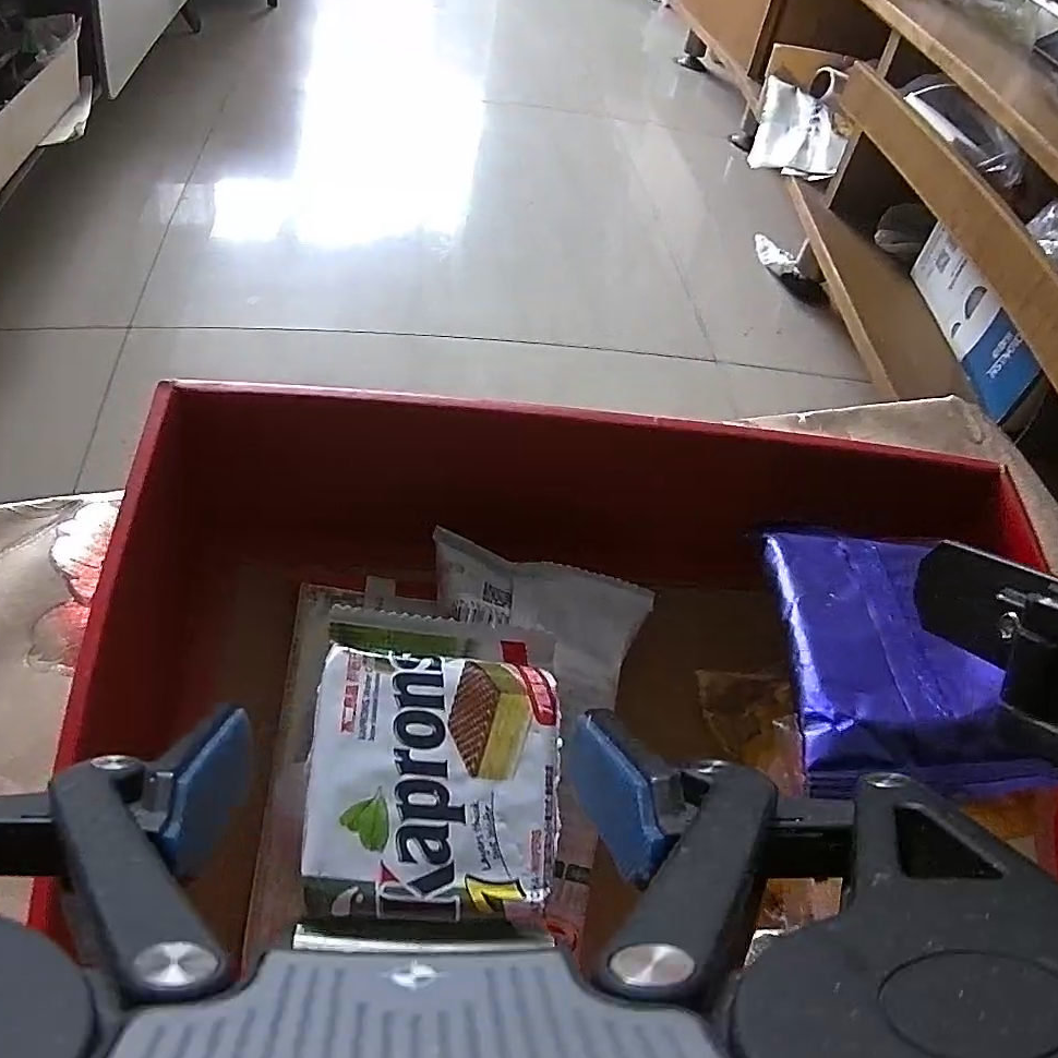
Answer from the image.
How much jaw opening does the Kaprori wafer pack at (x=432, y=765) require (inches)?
Just about 2.2 in.
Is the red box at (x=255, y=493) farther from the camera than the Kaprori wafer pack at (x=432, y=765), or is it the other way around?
The red box is further away.
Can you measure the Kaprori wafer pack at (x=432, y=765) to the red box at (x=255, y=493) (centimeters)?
10.3 cm or so.
